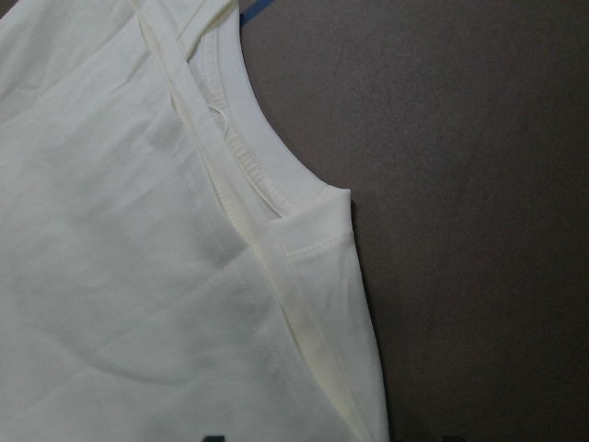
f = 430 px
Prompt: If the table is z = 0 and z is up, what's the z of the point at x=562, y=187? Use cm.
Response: 0.0 centimeters

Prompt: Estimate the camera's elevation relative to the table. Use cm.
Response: 19.2 centimeters

